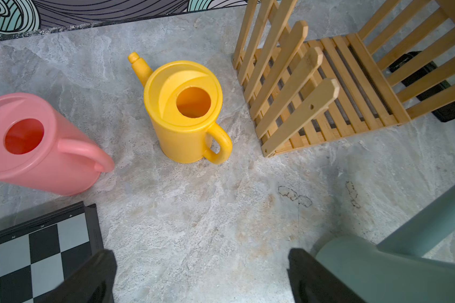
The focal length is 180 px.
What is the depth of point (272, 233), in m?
0.282
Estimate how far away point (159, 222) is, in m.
0.279
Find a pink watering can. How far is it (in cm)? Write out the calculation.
Pixel: (20, 146)
Edges: (21, 185), (40, 98)
Size in pixels = √((40 - 21)² + (185 - 98)²) = 89 px
Actual size ≈ 9.2 cm
Distance from the camera = focal length × actual size / size in pixels = 180 × 9.2 / 89 = 18.6 cm
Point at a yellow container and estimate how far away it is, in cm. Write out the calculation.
Pixel: (183, 91)
Edges: (150, 117), (221, 92)
Size in pixels = √((221 - 150)² + (117 - 92)²) = 75 px
Actual size ≈ 8.8 cm
Distance from the camera = focal length × actual size / size in pixels = 180 × 8.8 / 75 = 21.1 cm
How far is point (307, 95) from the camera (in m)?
0.201
